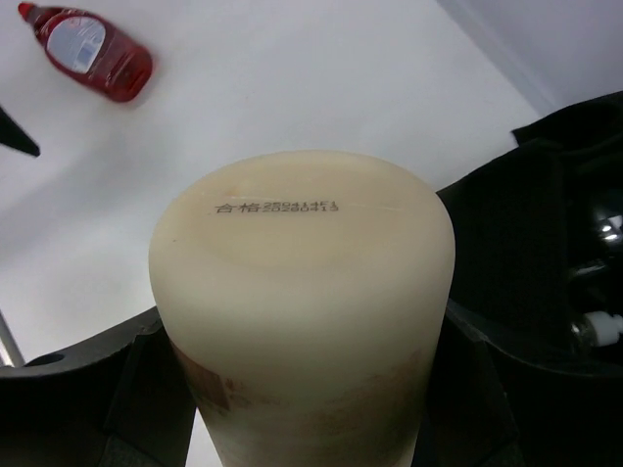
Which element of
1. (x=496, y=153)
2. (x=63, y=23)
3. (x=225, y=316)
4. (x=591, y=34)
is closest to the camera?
(x=225, y=316)

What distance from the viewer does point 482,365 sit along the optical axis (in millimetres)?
80

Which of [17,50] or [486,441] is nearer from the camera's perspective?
[486,441]

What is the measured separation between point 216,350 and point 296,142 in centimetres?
43.5

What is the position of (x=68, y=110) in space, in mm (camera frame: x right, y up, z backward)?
(-342, 173, -538)

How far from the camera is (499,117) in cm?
46.0

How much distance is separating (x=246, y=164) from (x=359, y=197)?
37mm

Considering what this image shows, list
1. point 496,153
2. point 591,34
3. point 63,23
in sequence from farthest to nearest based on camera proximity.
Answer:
point 63,23 > point 496,153 > point 591,34

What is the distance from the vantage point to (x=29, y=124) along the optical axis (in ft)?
1.780

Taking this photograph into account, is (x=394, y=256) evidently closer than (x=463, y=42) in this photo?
Yes

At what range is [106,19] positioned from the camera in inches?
21.80

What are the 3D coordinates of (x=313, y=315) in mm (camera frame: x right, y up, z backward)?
(0, -15, -72)

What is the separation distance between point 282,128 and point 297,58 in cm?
9.9

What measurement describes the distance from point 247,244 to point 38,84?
2.100 ft

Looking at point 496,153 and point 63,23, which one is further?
point 63,23

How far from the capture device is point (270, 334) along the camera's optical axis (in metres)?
0.072

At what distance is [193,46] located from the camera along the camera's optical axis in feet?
1.733

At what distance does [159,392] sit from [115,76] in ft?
1.671

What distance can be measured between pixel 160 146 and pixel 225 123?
0.094m

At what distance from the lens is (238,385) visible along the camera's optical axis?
0.079 metres

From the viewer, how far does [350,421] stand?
0.086 meters

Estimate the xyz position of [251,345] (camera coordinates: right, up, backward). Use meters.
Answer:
(-0.011, -0.021, -0.073)

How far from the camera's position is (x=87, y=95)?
53.8 cm
